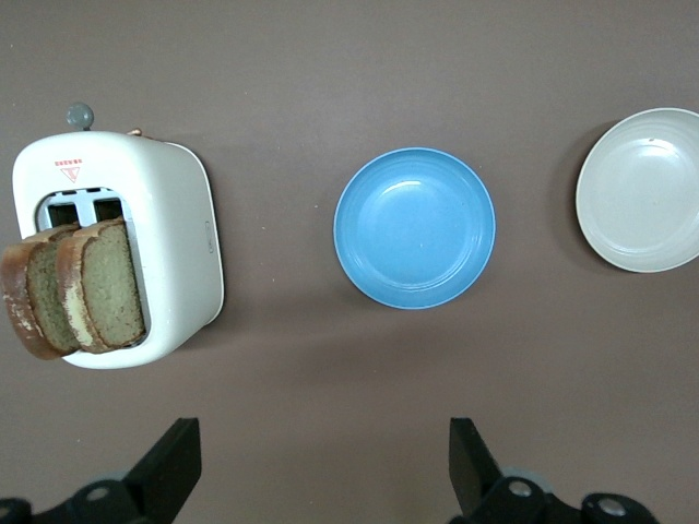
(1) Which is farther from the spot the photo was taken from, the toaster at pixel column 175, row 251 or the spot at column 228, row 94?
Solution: The spot at column 228, row 94
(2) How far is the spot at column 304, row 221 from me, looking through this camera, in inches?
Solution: 21.2in
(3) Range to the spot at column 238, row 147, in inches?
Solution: 20.6in
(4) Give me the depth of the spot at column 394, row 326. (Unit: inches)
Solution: 22.2in
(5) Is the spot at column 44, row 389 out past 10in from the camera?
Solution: Yes
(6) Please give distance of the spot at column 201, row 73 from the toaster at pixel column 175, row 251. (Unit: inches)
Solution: 9.5in
